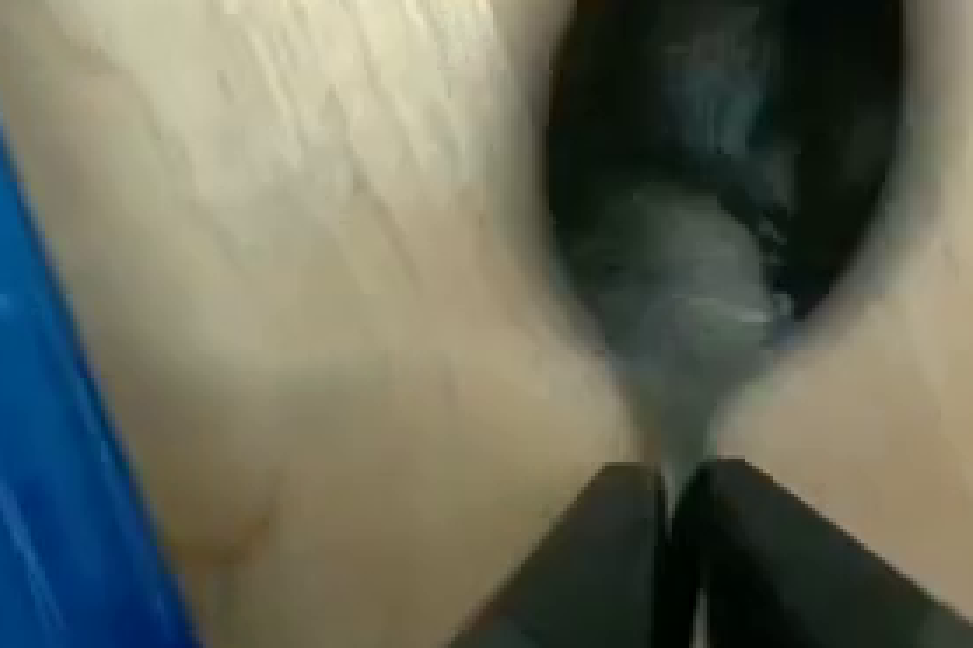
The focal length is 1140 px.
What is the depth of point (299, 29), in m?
0.086
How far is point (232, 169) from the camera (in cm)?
8.6
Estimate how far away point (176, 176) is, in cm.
8.6
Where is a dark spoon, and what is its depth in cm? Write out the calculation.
Position in the image: (743, 64)
Opposite edges: (546, 103), (901, 132)
Size in pixels = sqrt((901 - 546)^2 + (132 - 103)^2) = 356 px
Physical size: about 2.6 cm
Depth = focal length * physical size / size in pixels = 1140 * 2.6 / 356 = 8.3 cm
